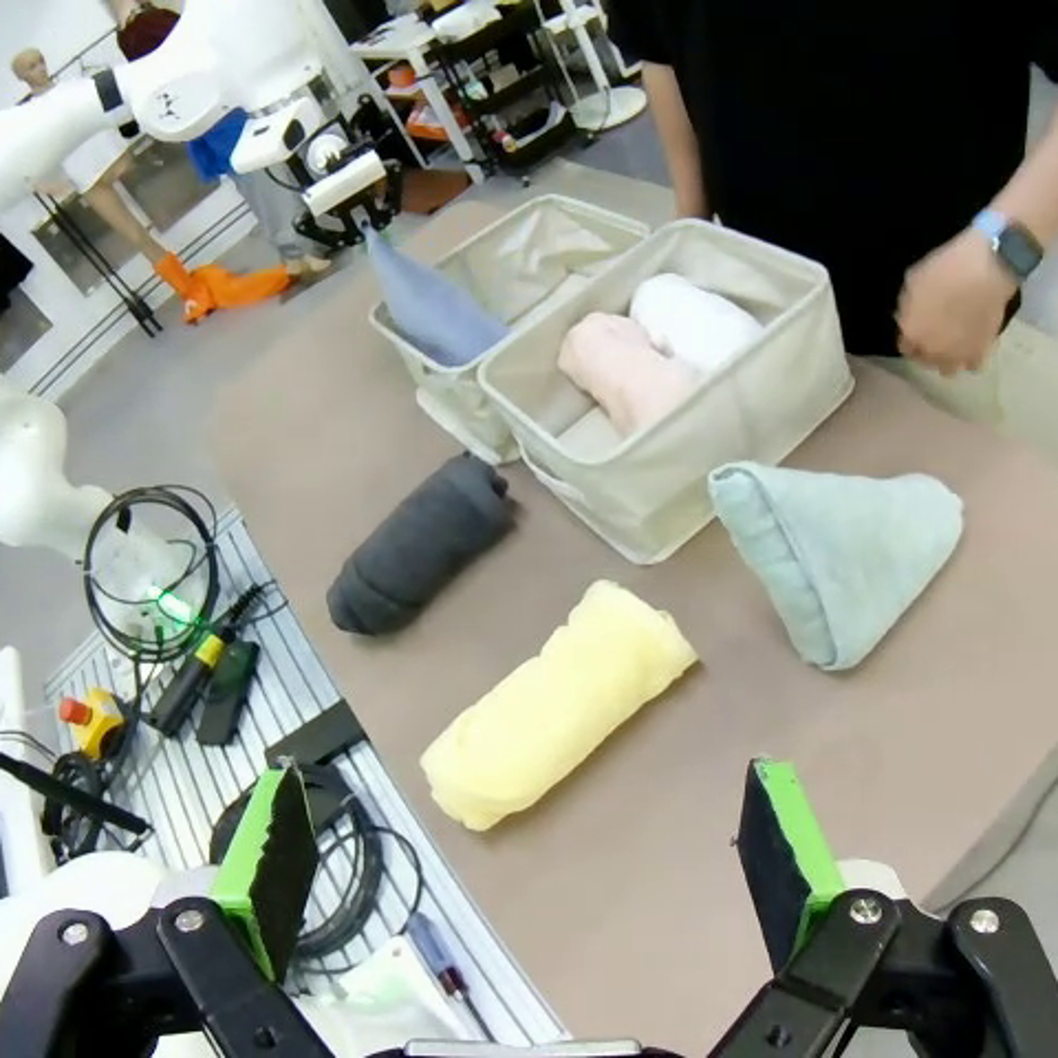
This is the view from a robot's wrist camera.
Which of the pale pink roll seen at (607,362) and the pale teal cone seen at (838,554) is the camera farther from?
the pale pink roll
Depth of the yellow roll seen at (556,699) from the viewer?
58.3 cm
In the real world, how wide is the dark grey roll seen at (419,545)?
9.0 cm
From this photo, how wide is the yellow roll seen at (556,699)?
8.6 cm
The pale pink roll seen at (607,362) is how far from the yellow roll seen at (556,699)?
33.8 cm
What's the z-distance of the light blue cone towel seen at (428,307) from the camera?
83.7 cm
